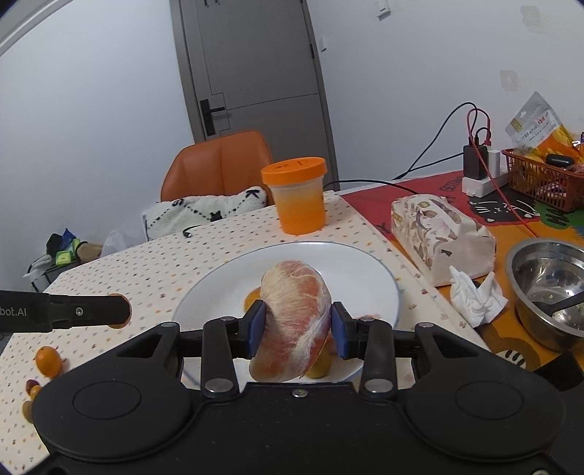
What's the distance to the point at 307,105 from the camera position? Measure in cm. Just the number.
161.4
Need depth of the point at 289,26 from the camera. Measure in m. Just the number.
1.358
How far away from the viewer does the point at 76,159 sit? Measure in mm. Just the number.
1307
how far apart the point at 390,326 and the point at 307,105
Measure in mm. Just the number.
1775
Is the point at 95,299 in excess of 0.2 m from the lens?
No
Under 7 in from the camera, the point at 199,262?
No
